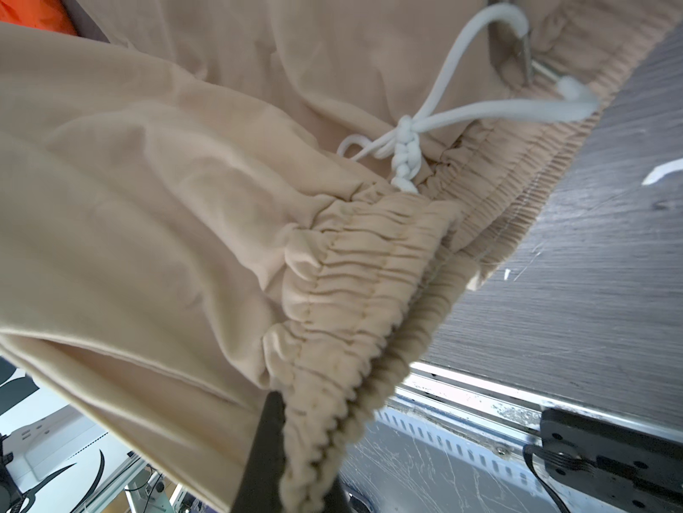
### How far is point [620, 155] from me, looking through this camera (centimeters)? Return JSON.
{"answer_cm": 14.3}

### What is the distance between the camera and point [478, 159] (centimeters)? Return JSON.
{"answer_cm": 13.6}

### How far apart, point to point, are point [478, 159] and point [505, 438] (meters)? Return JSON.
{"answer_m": 0.252}

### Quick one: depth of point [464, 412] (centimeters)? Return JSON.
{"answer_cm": 29.0}

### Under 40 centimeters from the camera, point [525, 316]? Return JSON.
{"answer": true}

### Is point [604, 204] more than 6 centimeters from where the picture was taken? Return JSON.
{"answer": true}

